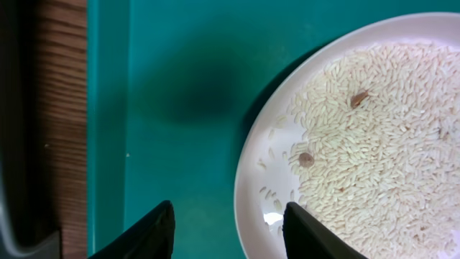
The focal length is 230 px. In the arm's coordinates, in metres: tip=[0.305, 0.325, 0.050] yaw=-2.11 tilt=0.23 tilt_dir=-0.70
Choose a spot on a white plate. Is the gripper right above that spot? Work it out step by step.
White plate: at (432, 26)
Going straight down, the gripper lands at: (225, 165)
Gap right in the image ≈ 0.116 m
Gap up in the image ≈ 0.083 m
Image right, in the arm's axes = (cos(yaw), sin(yaw)) = (cos(-2.11), sin(-2.11)) = (-0.513, -0.858)
Image up, in the arm's axes = (-sin(yaw), cos(yaw)) = (0.858, -0.513)
Move = gap right × image right + gap up × image up = 0.116 × (-0.513, -0.858) + 0.083 × (0.858, -0.513) = (0.012, -0.142) m
New position = tip + move = (0.305, 0.325) + (0.012, -0.142) = (0.317, 0.183) m
Distance to move = √(0.012² + (-0.142)²) = 0.143 m
Lined up (within 0.02 m)? 0.143 ≥ 0.02, so no
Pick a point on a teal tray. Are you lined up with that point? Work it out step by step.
Teal tray: at (192, 60)
Going straight down, the gripper lands at: (225, 165)
Gap right in the image ≈ -0.019 m
Gap up in the image ≈ 0.065 m
Image right, in the arm's axes = (cos(yaw), sin(yaw)) = (cos(-2.11), sin(-2.11)) = (-0.513, -0.858)
Image up, in the arm's axes = (-sin(yaw), cos(yaw)) = (0.858, -0.513)
Move = gap right × image right + gap up × image up = -0.019 × (-0.513, -0.858) + 0.065 × (0.858, -0.513) = (0.066, -0.017) m
New position = tip + move = (0.305, 0.325) + (0.066, -0.017) = (0.371, 0.308) m
Distance to move = √(0.066² + (-0.017)²) = 0.068 m
Lined up (within 0.02 m)? 0.068 ≥ 0.02, so no
